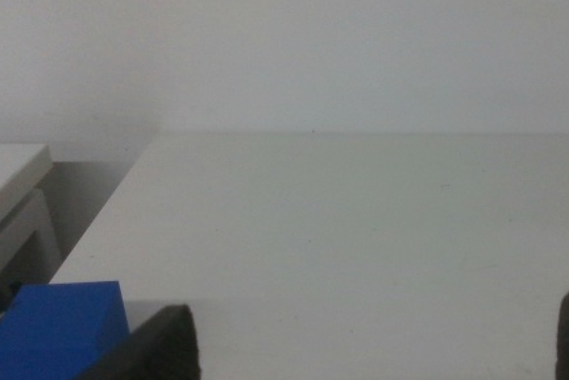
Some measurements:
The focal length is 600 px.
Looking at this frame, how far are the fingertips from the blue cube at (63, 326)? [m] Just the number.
0.243
